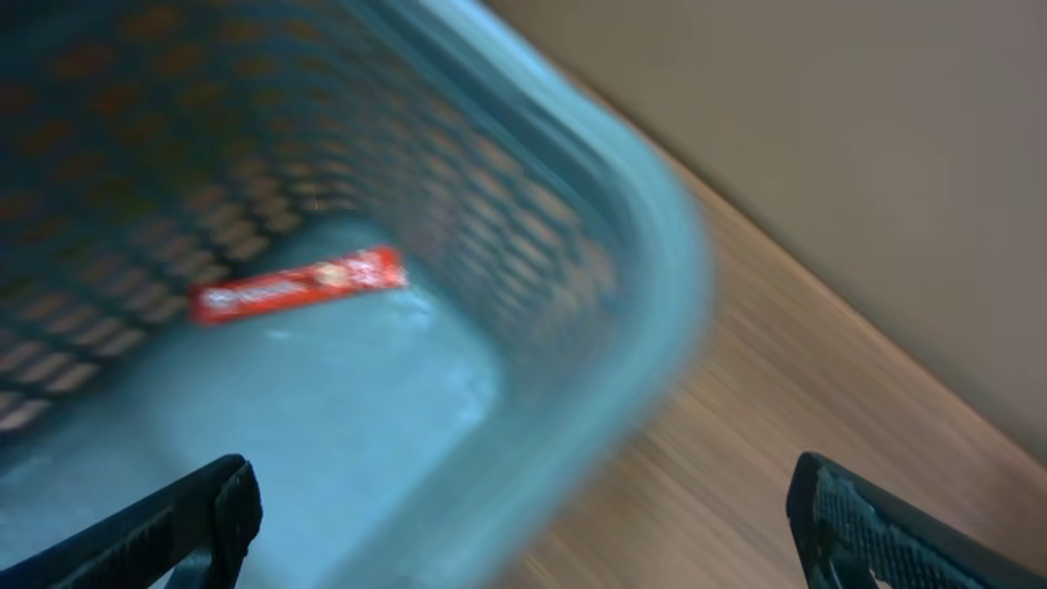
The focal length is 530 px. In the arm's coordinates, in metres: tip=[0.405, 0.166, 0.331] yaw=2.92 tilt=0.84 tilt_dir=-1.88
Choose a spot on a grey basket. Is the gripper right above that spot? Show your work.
Grey basket: pixel (246, 138)
Going straight down, the gripper lands at: (498, 492)
Offset right in the image ≈ -0.159 m
Offset up in the image ≈ 0.212 m
Image right, in the arm's axes = (cos(yaw), sin(yaw)) = (cos(2.92), sin(2.92)) = (-0.976, 0.220)
Image up, in the arm's axes = (-sin(yaw), cos(yaw)) = (-0.220, -0.976)
Move = offset right * image right + offset up * image up = -0.159 * (-0.976, 0.220) + 0.212 * (-0.220, -0.976) = (0.109, -0.242) m
New position = tip + move = (0.405, 0.166) + (0.109, -0.242) = (0.514, -0.076) m
Length of the move = sqrt(0.109^2 + (-0.242)^2) = 0.265 m
Lined up (within 0.02 m)? 0.265 >= 0.02, so no
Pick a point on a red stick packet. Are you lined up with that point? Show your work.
Red stick packet: pixel (365, 270)
Going straight down, the gripper lands at: (498, 492)
Offset right in the image ≈ -0.098 m
Offset up in the image ≈ 0.173 m
Image right, in the arm's axes = (cos(yaw), sin(yaw)) = (cos(2.92), sin(2.92)) = (-0.976, 0.220)
Image up, in the arm's axes = (-sin(yaw), cos(yaw)) = (-0.220, -0.976)
Move = offset right * image right + offset up * image up = -0.098 * (-0.976, 0.220) + 0.173 * (-0.220, -0.976) = (0.058, -0.190) m
New position = tip + move = (0.405, 0.166) + (0.058, -0.190) = (0.463, -0.024) m
Length of the move = sqrt(0.058^2 + (-0.190)^2) = 0.199 m
Lined up (within 0.02 m)? 0.199 >= 0.02, so no
